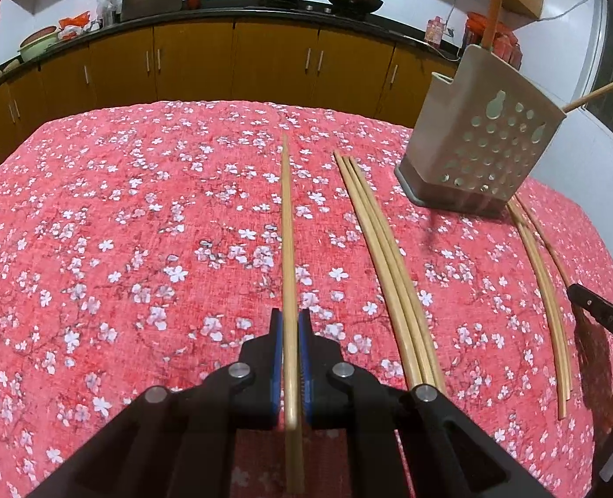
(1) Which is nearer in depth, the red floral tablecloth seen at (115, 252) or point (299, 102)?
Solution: the red floral tablecloth seen at (115, 252)
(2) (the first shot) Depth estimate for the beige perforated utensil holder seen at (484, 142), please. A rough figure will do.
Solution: 7 inches
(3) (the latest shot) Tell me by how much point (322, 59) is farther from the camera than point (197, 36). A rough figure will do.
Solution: 7 inches
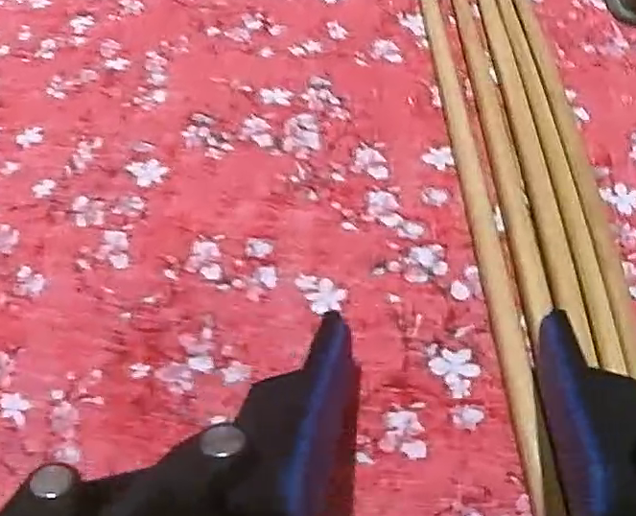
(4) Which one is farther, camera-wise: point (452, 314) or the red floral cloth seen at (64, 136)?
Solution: the red floral cloth seen at (64, 136)
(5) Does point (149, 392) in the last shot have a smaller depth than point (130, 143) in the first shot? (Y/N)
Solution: Y
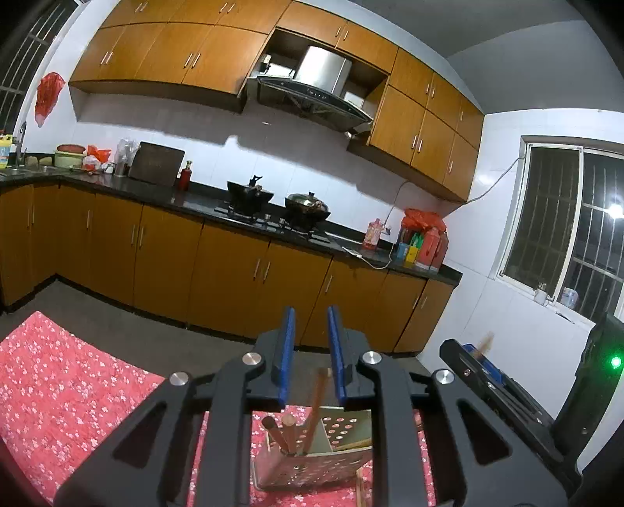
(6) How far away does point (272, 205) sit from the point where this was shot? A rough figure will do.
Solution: 70 inches
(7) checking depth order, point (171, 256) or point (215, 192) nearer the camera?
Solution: point (171, 256)
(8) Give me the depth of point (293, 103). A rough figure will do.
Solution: 55 inches
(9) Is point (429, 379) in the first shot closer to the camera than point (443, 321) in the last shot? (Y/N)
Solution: Y
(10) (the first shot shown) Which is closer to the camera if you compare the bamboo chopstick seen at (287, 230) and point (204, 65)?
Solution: the bamboo chopstick seen at (287, 230)
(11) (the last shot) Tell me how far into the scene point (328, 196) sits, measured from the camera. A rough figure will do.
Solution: 75 inches
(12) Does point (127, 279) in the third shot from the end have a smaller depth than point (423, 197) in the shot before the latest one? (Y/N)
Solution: Y
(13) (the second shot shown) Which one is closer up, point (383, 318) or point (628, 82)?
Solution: point (383, 318)
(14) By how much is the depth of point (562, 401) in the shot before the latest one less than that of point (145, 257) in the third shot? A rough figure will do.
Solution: 41 inches
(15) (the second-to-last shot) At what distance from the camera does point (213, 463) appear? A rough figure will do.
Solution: 3 inches
